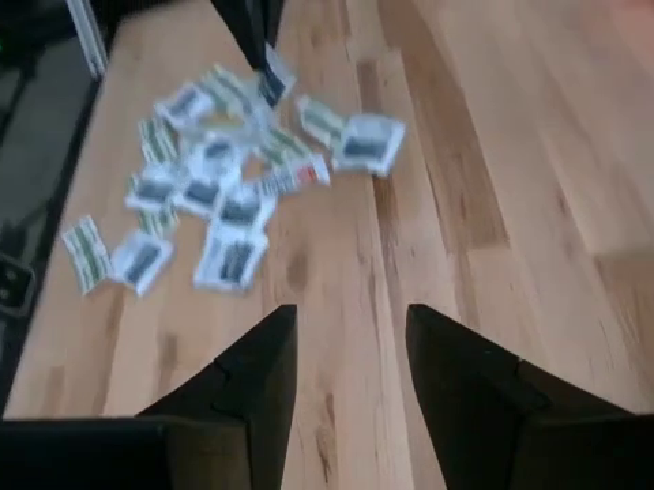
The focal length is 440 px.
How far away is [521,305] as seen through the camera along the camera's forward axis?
0.28 m

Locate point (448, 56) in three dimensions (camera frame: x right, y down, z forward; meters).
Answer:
(0.112, -0.174, 0.407)

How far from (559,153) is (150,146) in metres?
0.38

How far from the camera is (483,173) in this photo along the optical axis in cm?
33.8

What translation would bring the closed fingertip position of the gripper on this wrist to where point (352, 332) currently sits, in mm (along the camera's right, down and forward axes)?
(9, 42, 193)

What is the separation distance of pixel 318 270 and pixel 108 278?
0.628ft

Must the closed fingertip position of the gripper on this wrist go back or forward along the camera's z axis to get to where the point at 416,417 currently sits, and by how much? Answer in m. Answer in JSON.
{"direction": "forward", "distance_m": 0.158}

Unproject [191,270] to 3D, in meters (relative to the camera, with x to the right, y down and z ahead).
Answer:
(-0.113, 0.021, 0.363)

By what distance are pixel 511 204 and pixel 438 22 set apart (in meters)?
0.22

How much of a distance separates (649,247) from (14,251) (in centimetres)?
49.9

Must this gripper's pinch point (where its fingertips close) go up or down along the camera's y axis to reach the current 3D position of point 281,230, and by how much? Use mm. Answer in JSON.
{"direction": "up", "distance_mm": 30}

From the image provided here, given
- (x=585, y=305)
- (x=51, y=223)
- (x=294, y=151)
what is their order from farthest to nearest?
(x=51, y=223), (x=294, y=151), (x=585, y=305)

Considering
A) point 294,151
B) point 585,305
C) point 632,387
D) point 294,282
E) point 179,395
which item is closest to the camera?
point 179,395

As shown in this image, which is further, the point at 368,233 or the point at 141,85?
the point at 141,85

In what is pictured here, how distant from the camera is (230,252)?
359 mm

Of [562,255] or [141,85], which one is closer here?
[562,255]

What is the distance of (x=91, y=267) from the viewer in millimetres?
390

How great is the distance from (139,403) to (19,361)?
132 mm

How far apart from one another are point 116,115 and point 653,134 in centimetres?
51.4

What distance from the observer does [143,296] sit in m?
0.36

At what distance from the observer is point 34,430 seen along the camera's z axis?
0.03 metres

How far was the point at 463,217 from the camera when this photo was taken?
1.063ft

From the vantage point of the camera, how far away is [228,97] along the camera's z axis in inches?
17.96

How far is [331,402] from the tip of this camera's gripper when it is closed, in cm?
19.3

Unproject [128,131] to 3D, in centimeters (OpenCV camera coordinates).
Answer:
(-21.8, -12.5, 47.6)

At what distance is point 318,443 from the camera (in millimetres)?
273

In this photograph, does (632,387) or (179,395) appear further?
(632,387)
